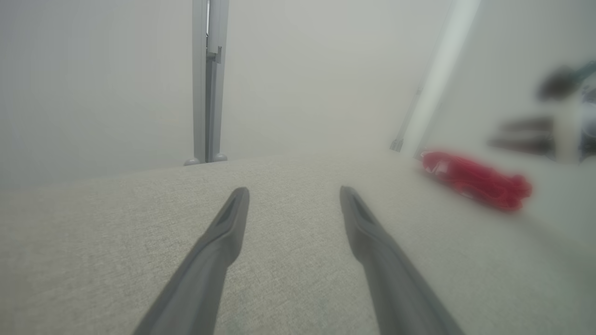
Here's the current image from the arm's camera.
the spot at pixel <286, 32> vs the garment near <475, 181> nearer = The garment near <475, 181>.
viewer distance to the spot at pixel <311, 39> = 61.7 centimetres.
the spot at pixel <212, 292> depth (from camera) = 6.4 centimetres.
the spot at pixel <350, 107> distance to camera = 84.9 centimetres.
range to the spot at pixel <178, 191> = 22.7 centimetres.
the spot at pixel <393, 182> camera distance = 33.7 centimetres.
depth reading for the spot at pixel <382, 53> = 81.3 centimetres.
